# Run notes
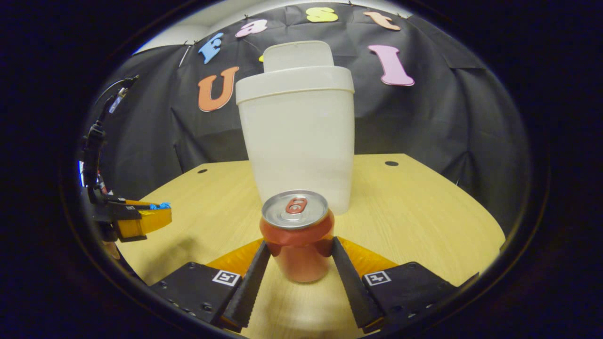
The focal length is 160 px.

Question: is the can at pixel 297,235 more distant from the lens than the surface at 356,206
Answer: nope

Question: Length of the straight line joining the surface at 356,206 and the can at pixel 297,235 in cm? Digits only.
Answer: 23.7

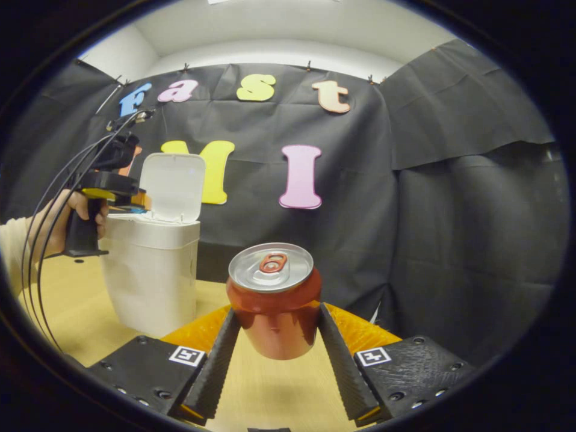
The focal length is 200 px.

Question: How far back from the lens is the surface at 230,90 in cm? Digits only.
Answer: 78.5

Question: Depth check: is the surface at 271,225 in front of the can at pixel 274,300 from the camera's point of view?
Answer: nope

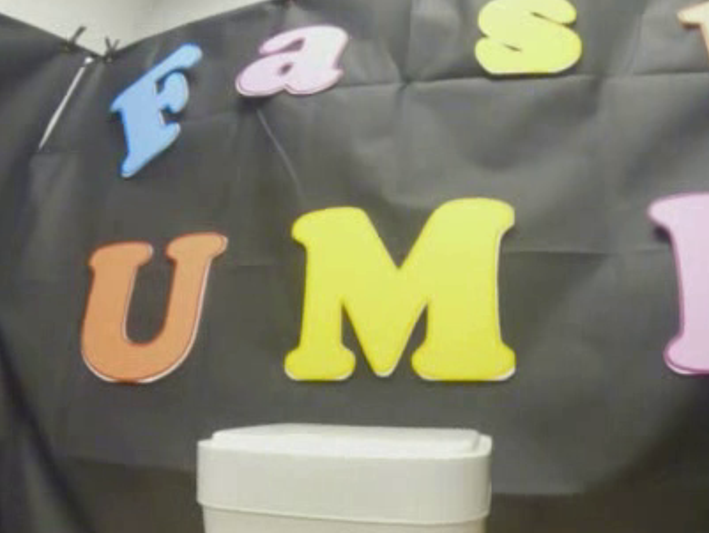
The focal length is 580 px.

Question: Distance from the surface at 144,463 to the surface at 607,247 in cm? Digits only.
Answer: 85.5

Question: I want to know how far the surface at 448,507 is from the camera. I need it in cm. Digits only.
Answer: 30.4

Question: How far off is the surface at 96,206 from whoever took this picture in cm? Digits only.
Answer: 114.9

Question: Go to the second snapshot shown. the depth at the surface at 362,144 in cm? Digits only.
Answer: 77.6

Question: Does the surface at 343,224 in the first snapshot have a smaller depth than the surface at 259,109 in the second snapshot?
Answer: yep

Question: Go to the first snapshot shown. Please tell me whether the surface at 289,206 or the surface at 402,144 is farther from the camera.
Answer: surface at 402,144

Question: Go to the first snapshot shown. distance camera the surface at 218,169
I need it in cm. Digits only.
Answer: 63.6

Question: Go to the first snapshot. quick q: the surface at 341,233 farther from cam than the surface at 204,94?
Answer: nope

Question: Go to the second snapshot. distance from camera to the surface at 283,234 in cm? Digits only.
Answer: 74.6

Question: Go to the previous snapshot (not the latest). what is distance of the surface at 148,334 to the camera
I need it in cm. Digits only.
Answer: 26.8

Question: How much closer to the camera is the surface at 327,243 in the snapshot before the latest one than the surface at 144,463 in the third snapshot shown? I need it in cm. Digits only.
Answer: 13.1

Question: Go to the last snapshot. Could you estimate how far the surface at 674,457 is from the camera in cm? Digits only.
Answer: 62.2

